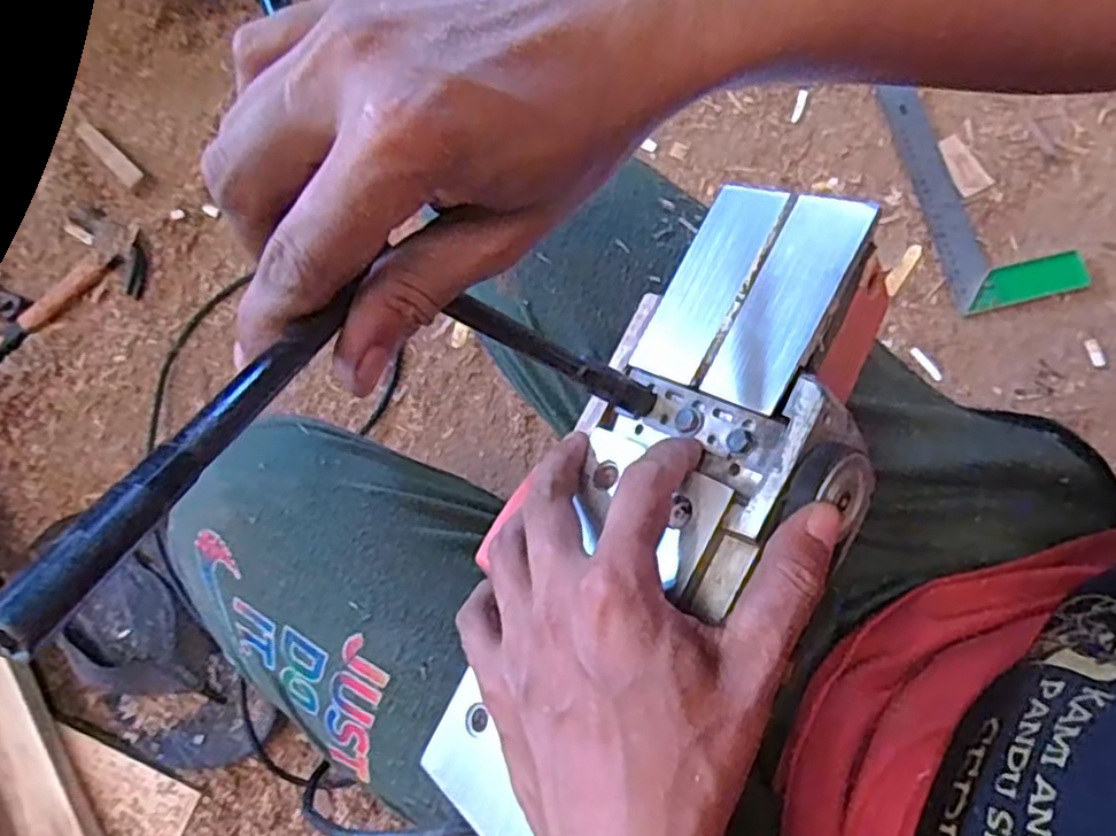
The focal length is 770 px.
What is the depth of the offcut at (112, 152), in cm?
82.6
